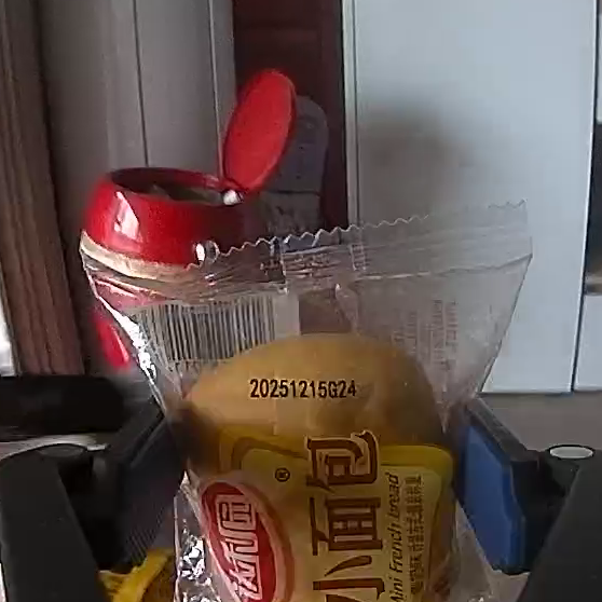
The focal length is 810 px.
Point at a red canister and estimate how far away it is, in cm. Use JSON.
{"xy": [150, 221], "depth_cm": 107.6}
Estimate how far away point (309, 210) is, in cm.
163.6
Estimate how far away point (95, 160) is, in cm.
132.7
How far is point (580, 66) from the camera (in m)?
1.355
